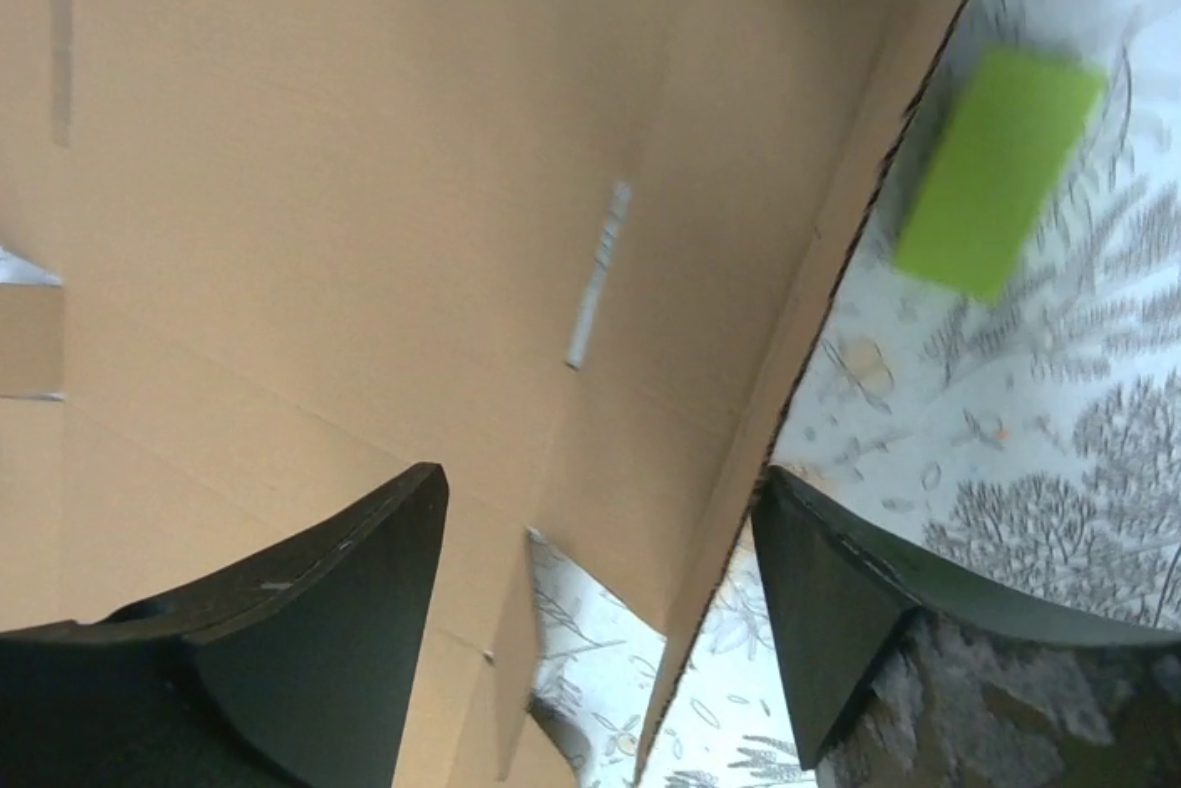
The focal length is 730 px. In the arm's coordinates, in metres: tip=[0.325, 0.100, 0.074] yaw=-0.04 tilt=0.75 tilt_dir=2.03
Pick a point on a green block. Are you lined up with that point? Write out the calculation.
Green block: at (1014, 127)
Where the gripper would land, going straight down: (706, 401)
Error right in the image ~ 0.074 m
Error up in the image ~ 0.074 m
Image right, in the arm's axes = (cos(yaw), sin(yaw)) = (cos(-0.04), sin(-0.04)) = (0.999, -0.040)
Image up, in the arm's axes = (-sin(yaw), cos(yaw)) = (0.040, 0.999)
Move = error right * image right + error up * image up = 0.074 * (0.999, -0.040) + 0.074 * (0.040, 0.999) = (0.077, 0.071) m
New position = tip + move = (0.325, 0.100) + (0.077, 0.071) = (0.402, 0.171) m
Distance to move = sqrt(0.077**2 + 0.071**2) = 0.105 m
Lined up (within 0.02 m)? 0.105 >= 0.02, so no
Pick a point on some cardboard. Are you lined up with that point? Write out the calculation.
Cardboard: at (300, 169)
Where the gripper would land, going straight down: (706, 401)
Error right in the image ~ -0.153 m
Error up in the image ~ 0.072 m
Image right, in the arm's axes = (cos(yaw), sin(yaw)) = (cos(-0.04), sin(-0.04)) = (0.999, -0.040)
Image up, in the arm's axes = (-sin(yaw), cos(yaw)) = (0.040, 0.999)
Move = error right * image right + error up * image up = -0.153 * (0.999, -0.040) + 0.072 * (0.040, 0.999) = (-0.150, 0.078) m
New position = tip + move = (0.325, 0.100) + (-0.150, 0.078) = (0.175, 0.178) m
Distance to move = sqrt((-0.150)**2 + 0.078**2) = 0.169 m
Lined up (within 0.02 m)? 0.169 >= 0.02, so no
